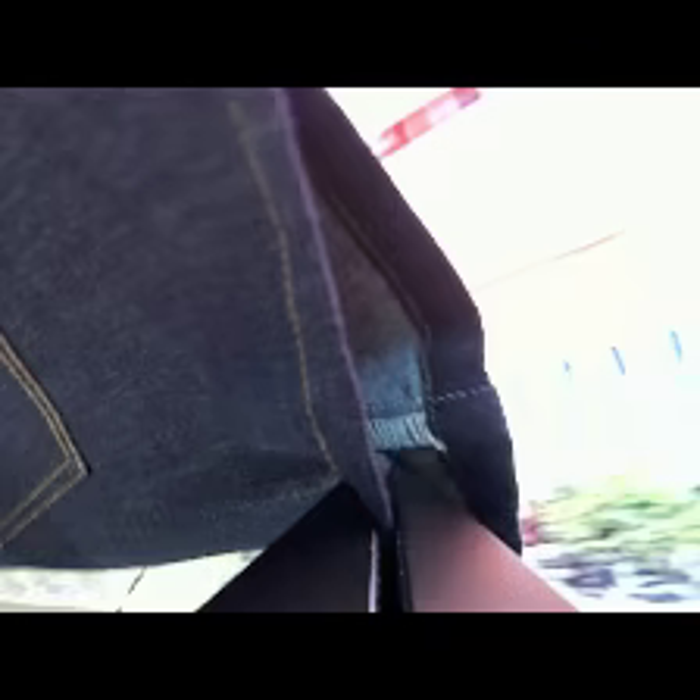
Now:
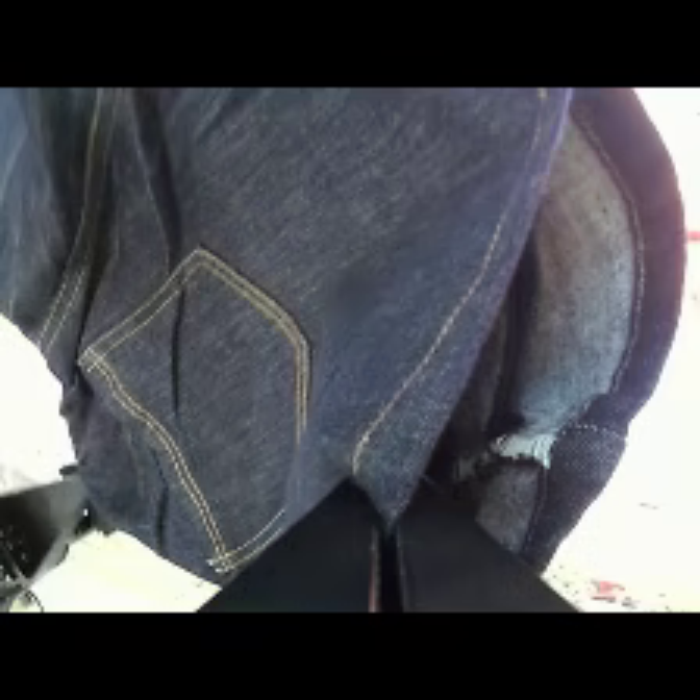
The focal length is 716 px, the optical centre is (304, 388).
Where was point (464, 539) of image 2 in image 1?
on the gripper
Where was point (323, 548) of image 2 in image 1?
on the gripper
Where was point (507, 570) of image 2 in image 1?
on the gripper
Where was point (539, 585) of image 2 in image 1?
on the gripper
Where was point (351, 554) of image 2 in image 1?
on the gripper
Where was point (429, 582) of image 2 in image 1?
on the gripper
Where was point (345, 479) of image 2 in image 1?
on the gripper
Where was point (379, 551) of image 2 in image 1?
on the gripper
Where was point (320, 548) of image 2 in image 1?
on the gripper
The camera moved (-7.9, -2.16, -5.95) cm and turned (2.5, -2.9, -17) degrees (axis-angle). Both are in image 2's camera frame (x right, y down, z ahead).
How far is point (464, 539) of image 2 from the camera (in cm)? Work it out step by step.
In image 1: it moves with the camera, so can't triangulate
Depth ≈ 11.9 cm
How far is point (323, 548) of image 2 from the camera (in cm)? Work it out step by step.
In image 1: it moves with the camera, so can't triangulate
Depth ≈ 11.6 cm
